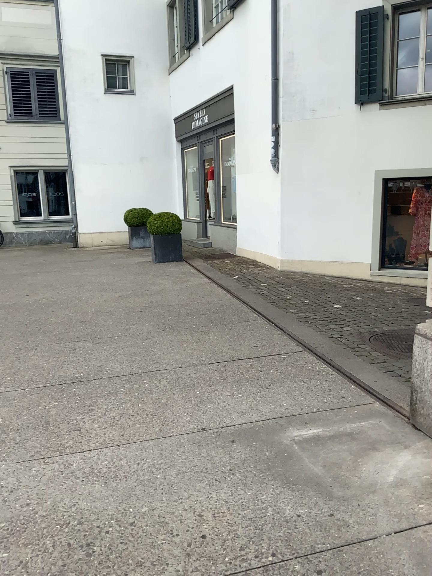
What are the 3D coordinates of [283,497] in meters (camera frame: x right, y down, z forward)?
(0.32, 1.01, 2.25)

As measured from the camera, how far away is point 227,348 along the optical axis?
173 inches

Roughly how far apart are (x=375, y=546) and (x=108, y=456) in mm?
1464

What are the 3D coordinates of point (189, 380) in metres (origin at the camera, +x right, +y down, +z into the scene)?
(-0.20, 0.77, 3.72)

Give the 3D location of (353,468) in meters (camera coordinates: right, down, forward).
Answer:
(0.71, 0.95, 2.45)

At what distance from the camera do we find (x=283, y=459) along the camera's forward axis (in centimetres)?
257

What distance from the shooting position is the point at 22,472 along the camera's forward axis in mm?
2574

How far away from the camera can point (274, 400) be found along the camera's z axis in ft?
10.8

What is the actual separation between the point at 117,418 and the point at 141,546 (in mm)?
1215

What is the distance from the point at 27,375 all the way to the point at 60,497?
1837 millimetres

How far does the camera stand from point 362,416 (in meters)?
2.99

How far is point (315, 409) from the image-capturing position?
312cm

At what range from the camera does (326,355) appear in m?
4.04

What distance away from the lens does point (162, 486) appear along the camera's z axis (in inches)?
94.1

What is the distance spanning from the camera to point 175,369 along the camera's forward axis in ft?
13.0

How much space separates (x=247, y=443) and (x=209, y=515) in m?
0.66
